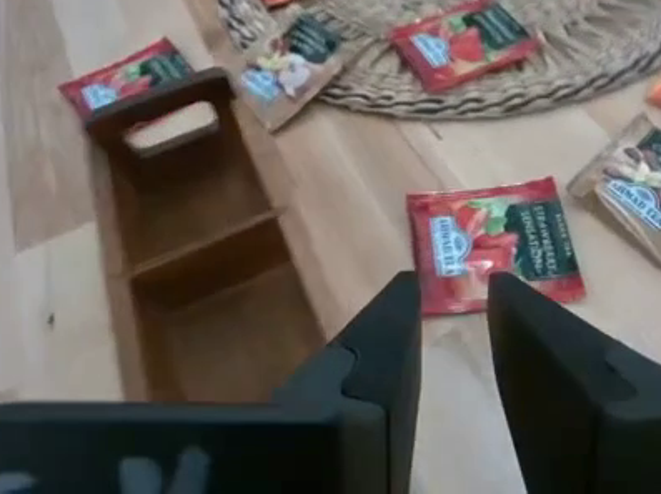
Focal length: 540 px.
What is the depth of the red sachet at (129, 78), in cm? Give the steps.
True span: about 7.1 cm
Opposite edges: (74, 104), (180, 55)
Span in pixels = sqrt((180 - 74)^2 + (104 - 55)^2) = 117 px
Distance = focal length * true span / span in pixels = 540 * 7.1 / 117 = 32.8 cm
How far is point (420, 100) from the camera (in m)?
0.315
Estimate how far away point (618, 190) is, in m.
0.267
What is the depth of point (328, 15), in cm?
37.1
